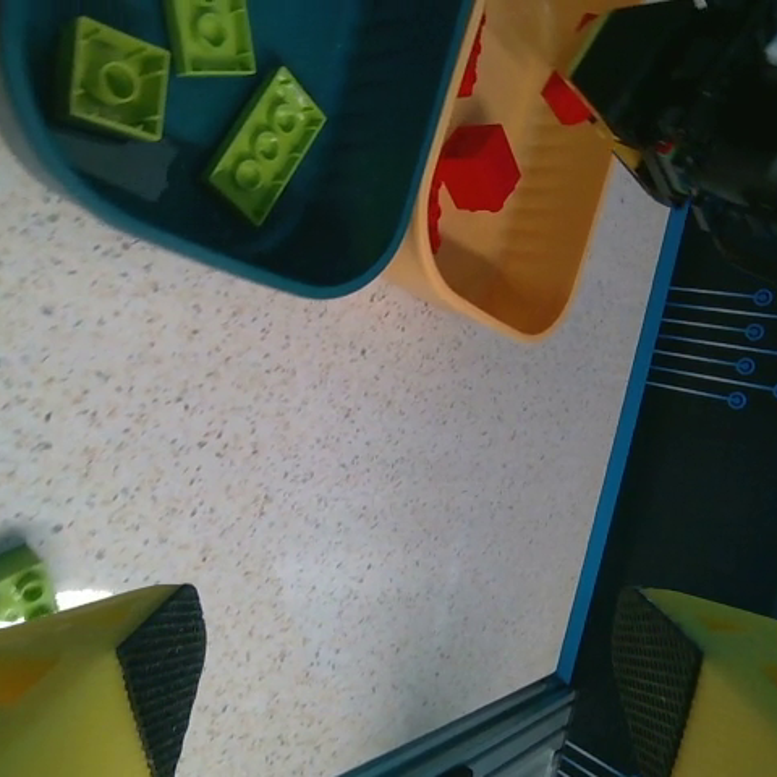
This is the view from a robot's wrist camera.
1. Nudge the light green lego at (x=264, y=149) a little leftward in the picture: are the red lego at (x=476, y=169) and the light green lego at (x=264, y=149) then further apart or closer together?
Further apart
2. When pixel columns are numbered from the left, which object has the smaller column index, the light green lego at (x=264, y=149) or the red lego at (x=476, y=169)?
The light green lego
